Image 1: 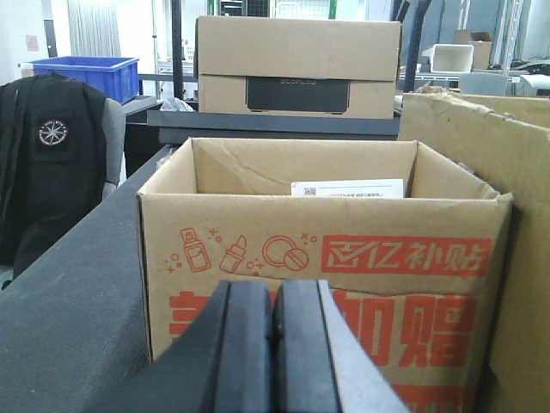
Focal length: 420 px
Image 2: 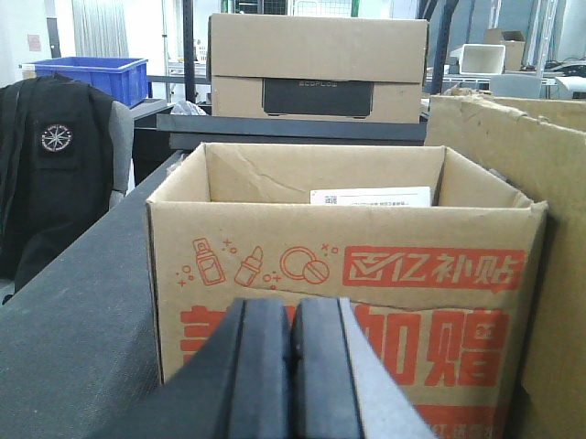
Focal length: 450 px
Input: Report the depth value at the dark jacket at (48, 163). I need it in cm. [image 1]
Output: 114.2
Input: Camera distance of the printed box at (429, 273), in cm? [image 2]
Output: 22.9
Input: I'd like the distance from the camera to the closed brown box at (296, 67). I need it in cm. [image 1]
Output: 96.1
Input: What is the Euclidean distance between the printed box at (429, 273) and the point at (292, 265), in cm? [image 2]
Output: 6.9
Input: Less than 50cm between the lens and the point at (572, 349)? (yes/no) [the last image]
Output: yes
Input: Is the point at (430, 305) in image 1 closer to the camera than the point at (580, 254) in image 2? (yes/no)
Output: no
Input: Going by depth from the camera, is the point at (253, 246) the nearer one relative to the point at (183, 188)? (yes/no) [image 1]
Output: yes
